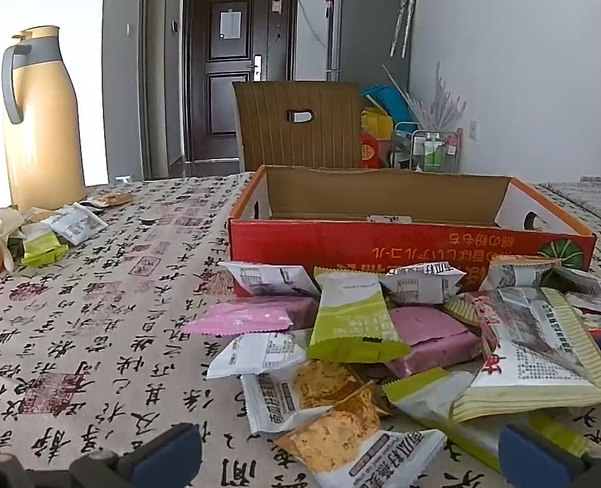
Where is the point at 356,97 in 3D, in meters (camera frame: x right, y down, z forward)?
(0.163, -0.460, 1.403)

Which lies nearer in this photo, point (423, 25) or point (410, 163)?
point (410, 163)

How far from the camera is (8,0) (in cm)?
228.5

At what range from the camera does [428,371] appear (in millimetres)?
271

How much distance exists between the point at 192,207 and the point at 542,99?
4.354ft

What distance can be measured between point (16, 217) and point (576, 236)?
62.3cm

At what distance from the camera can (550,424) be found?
0.210 m

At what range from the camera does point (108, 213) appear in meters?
0.657

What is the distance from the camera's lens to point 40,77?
63.2 cm

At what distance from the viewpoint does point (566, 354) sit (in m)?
0.232

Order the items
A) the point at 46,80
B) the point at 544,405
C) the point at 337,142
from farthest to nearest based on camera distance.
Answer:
the point at 337,142 → the point at 46,80 → the point at 544,405

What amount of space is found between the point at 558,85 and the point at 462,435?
1.483 metres

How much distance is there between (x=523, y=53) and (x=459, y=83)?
0.675m

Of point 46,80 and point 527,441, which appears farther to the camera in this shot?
point 46,80

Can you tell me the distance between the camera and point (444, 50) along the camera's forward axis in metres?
2.392

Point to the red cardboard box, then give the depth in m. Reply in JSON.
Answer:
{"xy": [410, 248], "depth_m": 0.374}

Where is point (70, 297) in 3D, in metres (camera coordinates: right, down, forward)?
(-0.221, 0.044, 0.407)

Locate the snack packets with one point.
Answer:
(415, 341)

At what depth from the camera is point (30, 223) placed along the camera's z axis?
1.795 ft
